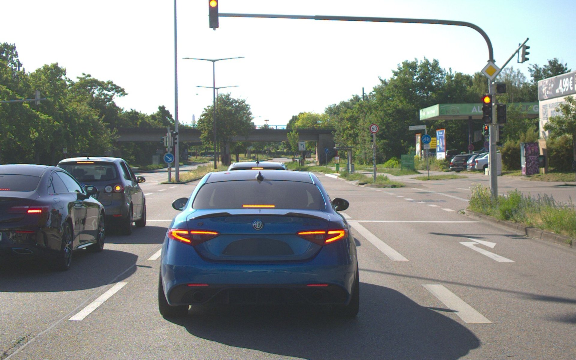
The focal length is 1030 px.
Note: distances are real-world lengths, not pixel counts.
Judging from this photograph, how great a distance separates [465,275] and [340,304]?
5192mm

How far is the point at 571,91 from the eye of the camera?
68.2 metres

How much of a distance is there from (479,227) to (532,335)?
48.1 ft

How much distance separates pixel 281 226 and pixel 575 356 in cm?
268

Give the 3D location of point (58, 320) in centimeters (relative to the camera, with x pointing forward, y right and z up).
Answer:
(973, -215, -136)

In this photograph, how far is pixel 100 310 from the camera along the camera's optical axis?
1047 cm

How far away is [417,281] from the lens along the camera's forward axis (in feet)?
42.9

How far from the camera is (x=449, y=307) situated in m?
10.9

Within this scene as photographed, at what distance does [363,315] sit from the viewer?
9.77 metres

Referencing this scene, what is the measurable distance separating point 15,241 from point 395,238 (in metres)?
8.86

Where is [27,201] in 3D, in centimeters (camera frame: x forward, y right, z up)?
(1324, -333, -32)

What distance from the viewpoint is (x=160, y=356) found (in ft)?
26.6

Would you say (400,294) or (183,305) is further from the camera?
(400,294)

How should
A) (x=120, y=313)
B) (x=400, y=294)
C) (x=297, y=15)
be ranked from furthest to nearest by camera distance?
1. (x=297, y=15)
2. (x=400, y=294)
3. (x=120, y=313)

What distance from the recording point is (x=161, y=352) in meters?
8.22

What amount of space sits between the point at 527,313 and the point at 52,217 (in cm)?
616

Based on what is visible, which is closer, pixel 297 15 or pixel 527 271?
pixel 527 271

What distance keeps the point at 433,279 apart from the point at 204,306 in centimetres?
502

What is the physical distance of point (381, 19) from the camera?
29.1 metres

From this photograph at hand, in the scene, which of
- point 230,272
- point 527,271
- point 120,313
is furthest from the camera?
point 527,271

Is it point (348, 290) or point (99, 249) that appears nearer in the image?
point (348, 290)

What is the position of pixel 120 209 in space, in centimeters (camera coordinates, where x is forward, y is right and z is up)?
(2014, -325, -65)

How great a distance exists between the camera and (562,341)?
8927 millimetres
